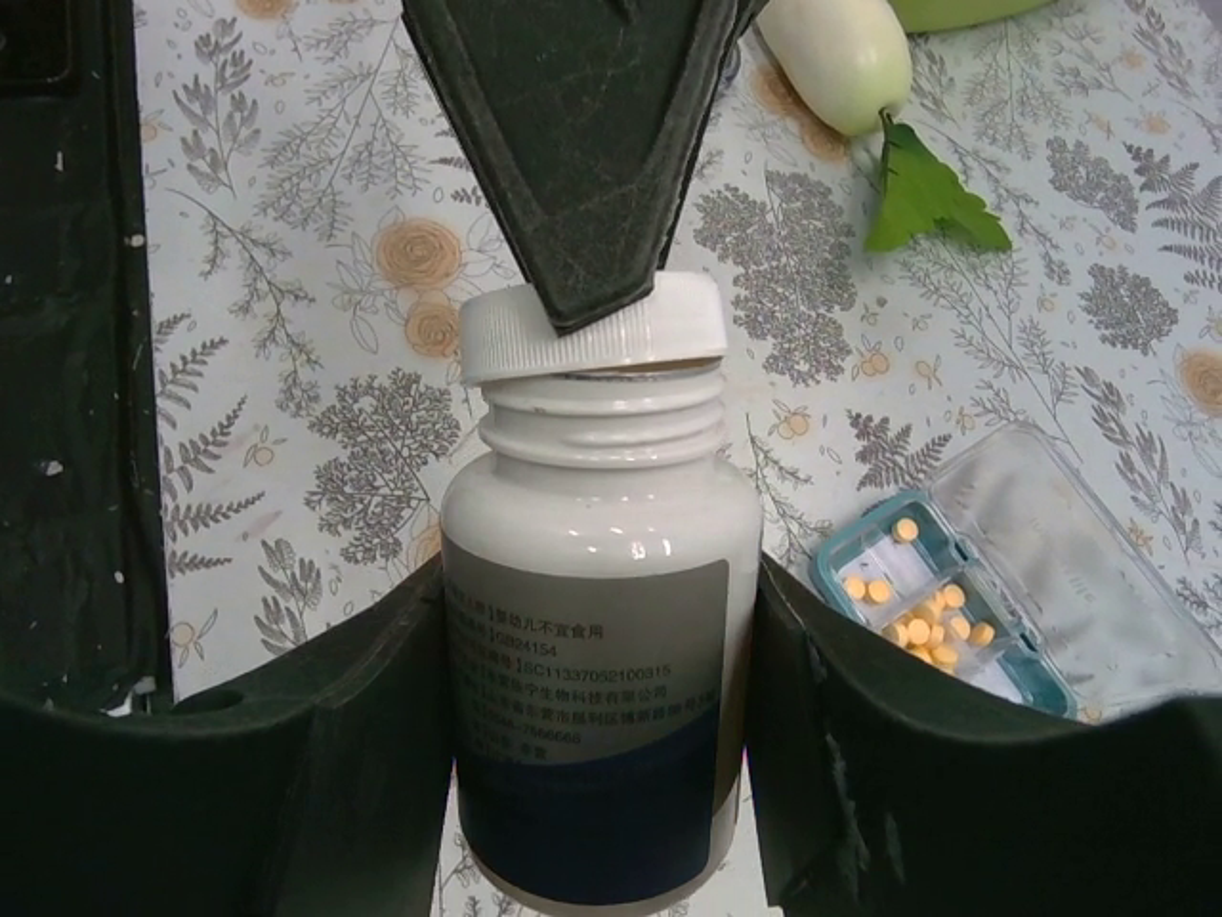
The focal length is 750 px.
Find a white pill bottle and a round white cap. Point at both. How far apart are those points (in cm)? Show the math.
White pill bottle: at (600, 549), depth ≈ 9.7 cm
Round white cap: at (506, 342), depth ≈ 9.8 cm
Gap across the image ≈ 2.9 cm
Depth gap = 9.8 - 9.7 = 0.1 cm
Distance = sqrt(gap across the image^2 + depth gap^2) = sqrt(2.9^2 + 0.1^2) = 2.9 cm
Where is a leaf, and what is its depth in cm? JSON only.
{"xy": [927, 199], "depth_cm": 36.9}
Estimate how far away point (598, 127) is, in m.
0.087
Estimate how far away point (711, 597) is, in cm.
10.3
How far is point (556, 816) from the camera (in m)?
0.109
